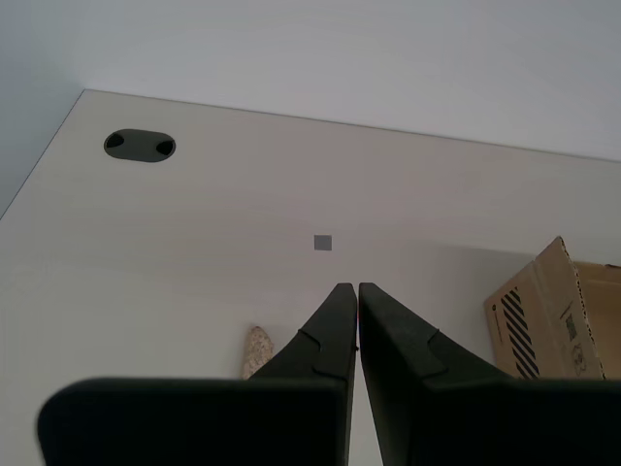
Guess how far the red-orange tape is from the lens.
Red-orange tape not visible.

For this image, is the camera closer to the rock or not, when compared with the point at (217, 205)? True or false?
True.

Let me know the depth of the point at (582, 278).
About 16.9 inches.

Give me the range from the camera to the point at (347, 27).
About 19.8 inches.

